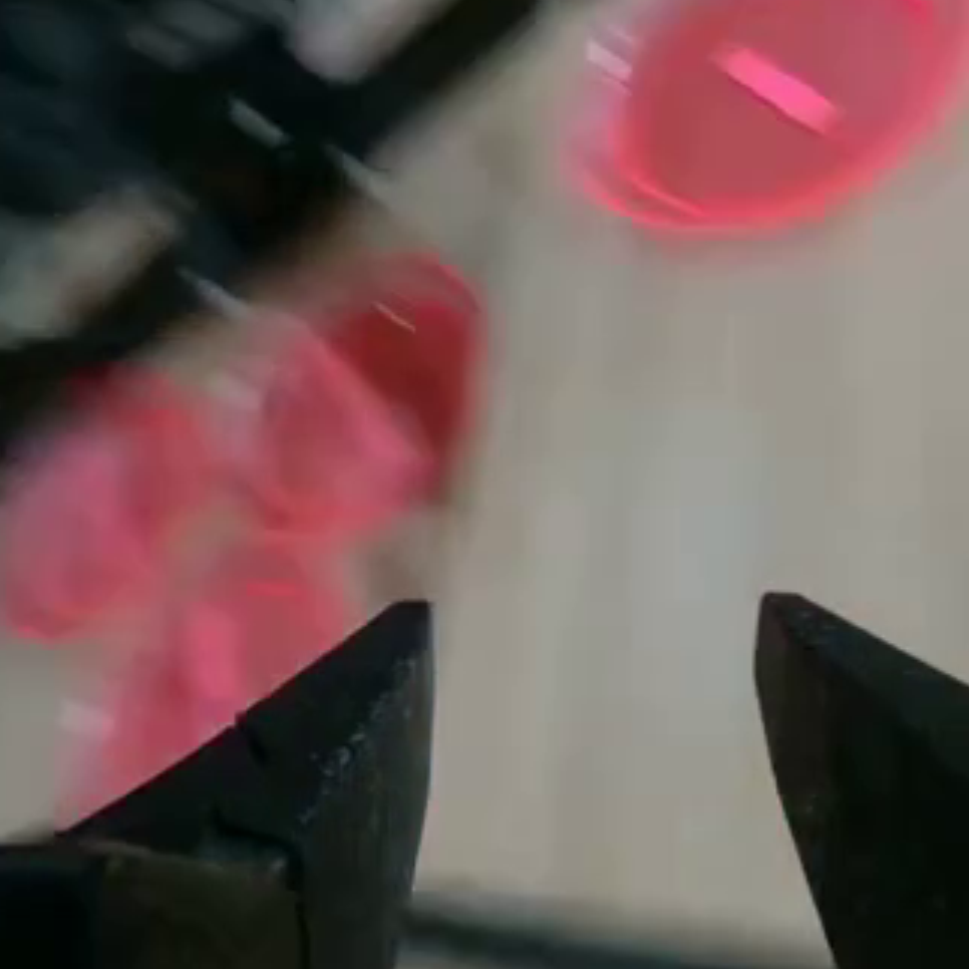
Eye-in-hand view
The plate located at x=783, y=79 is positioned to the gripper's right.
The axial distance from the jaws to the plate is 30.9 cm.
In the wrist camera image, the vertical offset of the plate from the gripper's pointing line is 6.6 cm up.
